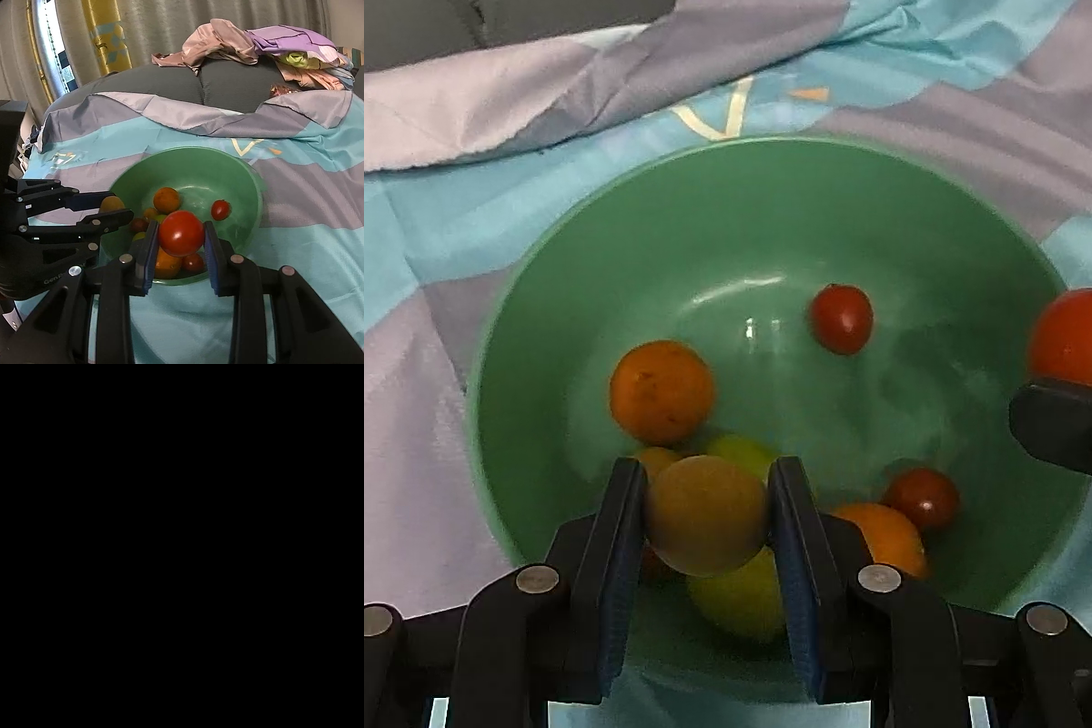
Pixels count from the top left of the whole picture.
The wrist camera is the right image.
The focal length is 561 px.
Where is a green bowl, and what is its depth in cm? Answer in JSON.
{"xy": [698, 214], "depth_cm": 23.5}
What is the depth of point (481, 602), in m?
0.069
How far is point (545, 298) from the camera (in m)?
0.204
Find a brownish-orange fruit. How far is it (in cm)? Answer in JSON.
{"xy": [705, 514], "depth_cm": 10.1}
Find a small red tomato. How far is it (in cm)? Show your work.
Position in the image: (843, 318)
Opposite edges: (839, 355), (844, 284)
Span in the image = √((844 - 839)² + (355 - 284)²) = 71 px
Real span ≈ 3.1 cm
Distance = focal length · real span / span in the image = 561 · 3.1 / 71 = 24.5 cm
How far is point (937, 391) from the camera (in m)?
0.227
